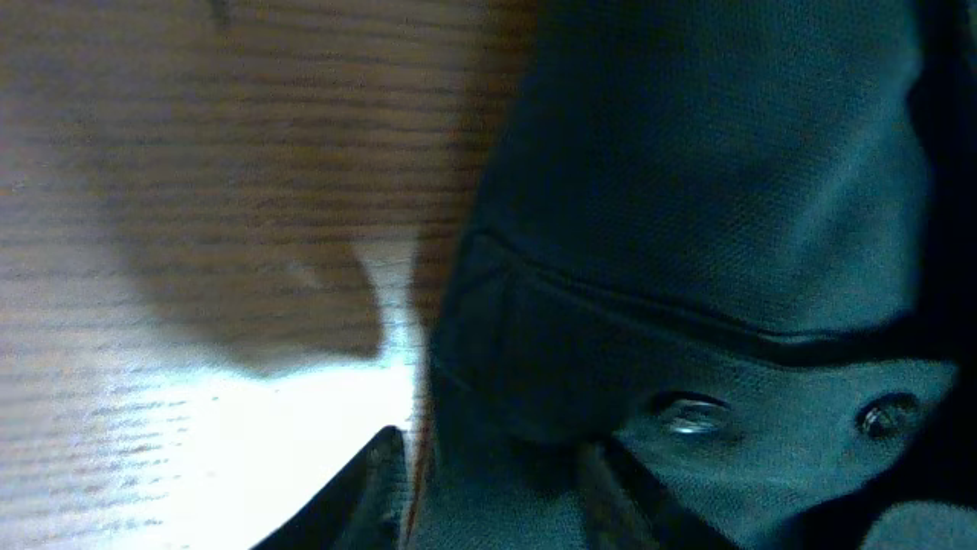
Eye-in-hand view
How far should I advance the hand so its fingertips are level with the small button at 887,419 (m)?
0.010

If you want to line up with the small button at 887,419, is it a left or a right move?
right

